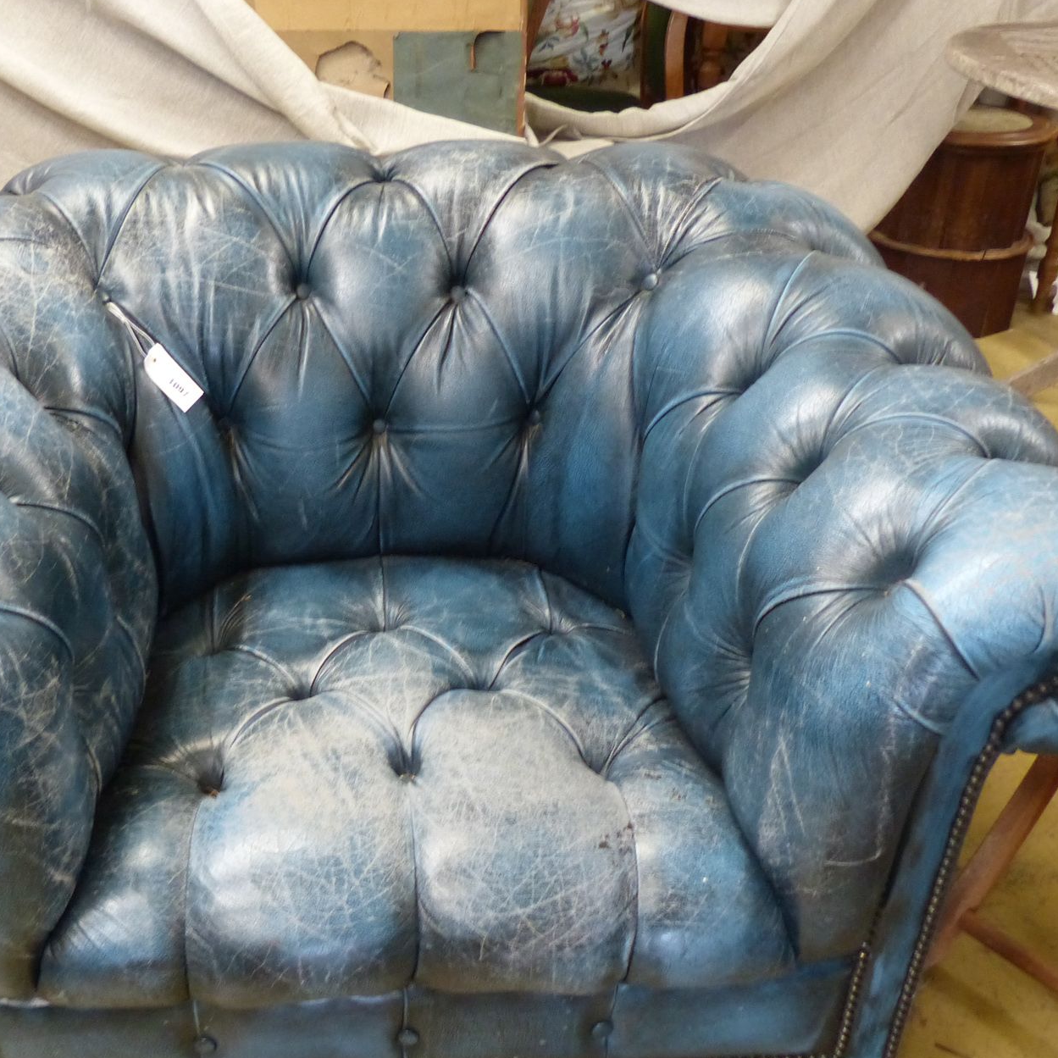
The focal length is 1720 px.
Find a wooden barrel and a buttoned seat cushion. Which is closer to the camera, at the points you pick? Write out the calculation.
Wooden barrel: pixel (971, 216), depth ≈ 253.1 cm
Buttoned seat cushion: pixel (409, 802), depth ≈ 128.2 cm
Depths: 128.2 < 253.1
Answer: buttoned seat cushion
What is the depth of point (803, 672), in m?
1.199
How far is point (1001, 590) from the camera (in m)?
1.109
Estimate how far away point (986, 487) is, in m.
1.159
